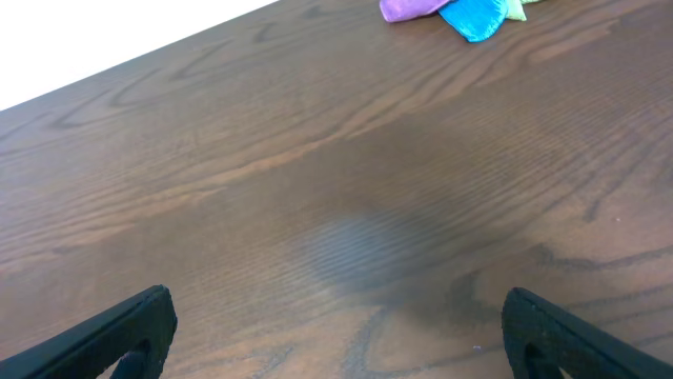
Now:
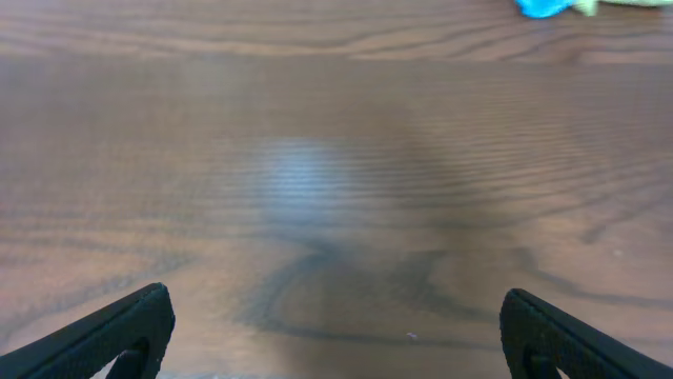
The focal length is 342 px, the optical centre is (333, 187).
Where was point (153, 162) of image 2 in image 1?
[236, 281]
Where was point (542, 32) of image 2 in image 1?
[490, 50]
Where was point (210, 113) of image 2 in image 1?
[261, 226]
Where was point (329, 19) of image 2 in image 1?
[319, 112]
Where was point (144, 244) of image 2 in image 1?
[256, 347]
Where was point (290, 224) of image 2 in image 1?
[354, 292]
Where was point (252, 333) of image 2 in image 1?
out of view
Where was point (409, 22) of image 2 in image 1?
[381, 88]
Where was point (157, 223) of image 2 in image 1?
[258, 327]
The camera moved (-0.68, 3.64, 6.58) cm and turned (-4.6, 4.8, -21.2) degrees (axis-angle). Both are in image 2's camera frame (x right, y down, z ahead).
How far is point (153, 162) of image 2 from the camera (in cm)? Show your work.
Same point in image 1: (236, 281)
Lens distortion: small
With the camera's turn undone = (236, 281) rotated by (4.6, -4.8, 21.2) degrees = (183, 208)
Shift in y = 208 - 162 = 46 px
Pixels from centre = 208 - 187 = 21 px
Depth = (focal length * move down - pixels from centre * move ahead) / shift = (342 * 3.64 - 21 * 6.58) / 46 = (1244.88 - 138.18) / 46 = 1106.7 / 46 = 24.1 cm
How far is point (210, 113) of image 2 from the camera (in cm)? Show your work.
Same point in image 1: (261, 226)
Lens distortion: small
With the camera's turn undone = (261, 226) rotated by (4.6, -4.8, 21.2) degrees = (227, 165)
Shift in y = 165 - 113 = 52 px
Pixels from centre = 165 - 187 = -22 px
Depth = (focal length * move down - pixels from centre * move ahead) / shift = (342 * 3.64 - (-22) * 6.58) / 52 = (1244.88 - (-144.76)) / 52 = 1389.64 / 52 = 26.7 cm
